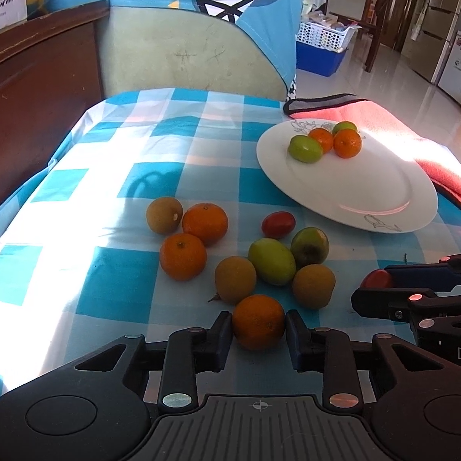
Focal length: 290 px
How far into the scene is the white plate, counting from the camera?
11.0 inches.
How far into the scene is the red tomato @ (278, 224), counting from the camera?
8.5 inches.
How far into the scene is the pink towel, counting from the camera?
11.5 inches.
